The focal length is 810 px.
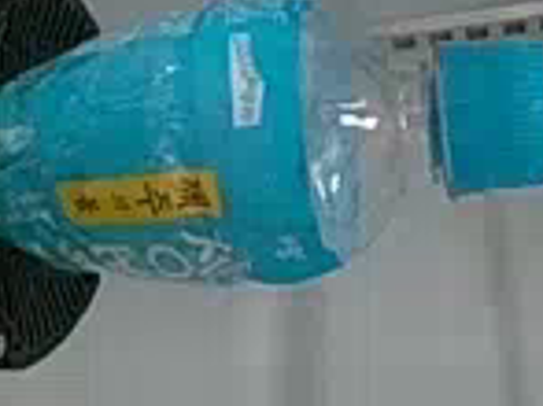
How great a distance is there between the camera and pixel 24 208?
0.135 metres

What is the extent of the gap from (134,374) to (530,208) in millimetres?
167

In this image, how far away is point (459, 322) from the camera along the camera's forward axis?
29.9cm

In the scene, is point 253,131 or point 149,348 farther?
point 149,348

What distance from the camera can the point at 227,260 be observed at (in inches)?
4.83

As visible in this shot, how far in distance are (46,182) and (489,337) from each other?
8.20 inches

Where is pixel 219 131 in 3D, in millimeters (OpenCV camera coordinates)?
(-7, -10, 112)

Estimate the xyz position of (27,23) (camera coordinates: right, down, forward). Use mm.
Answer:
(-46, -34, 156)

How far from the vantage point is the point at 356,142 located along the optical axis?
0.388 ft

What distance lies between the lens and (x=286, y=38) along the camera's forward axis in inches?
4.36

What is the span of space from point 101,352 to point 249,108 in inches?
9.38

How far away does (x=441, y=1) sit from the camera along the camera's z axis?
0.940 feet

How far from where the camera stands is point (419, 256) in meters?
0.311

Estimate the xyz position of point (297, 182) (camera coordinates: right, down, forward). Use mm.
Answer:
(4, -3, 111)

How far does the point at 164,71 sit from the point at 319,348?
0.682 feet

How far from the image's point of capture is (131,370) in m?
0.323

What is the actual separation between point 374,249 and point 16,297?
187 millimetres

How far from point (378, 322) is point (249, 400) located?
0.057 m

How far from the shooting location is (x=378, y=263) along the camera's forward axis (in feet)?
1.031
